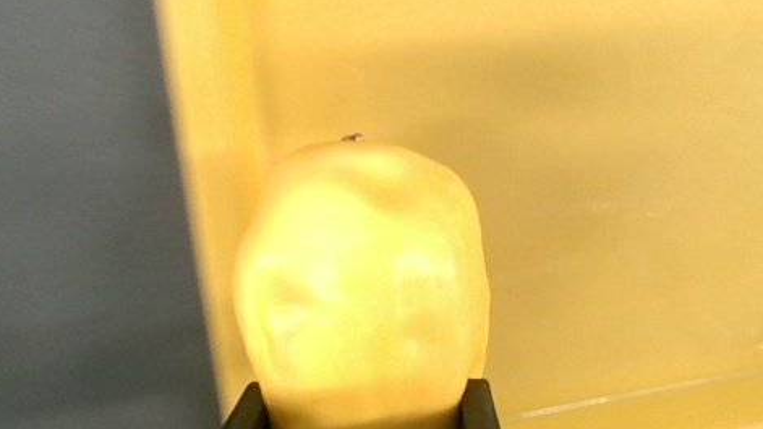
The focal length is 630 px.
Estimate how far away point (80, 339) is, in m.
0.249
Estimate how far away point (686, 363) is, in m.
0.324
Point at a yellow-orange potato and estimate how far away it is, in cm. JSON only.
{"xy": [362, 303], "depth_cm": 12.5}
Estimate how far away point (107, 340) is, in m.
0.252
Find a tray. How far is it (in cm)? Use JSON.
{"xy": [195, 52], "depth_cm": 19.7}
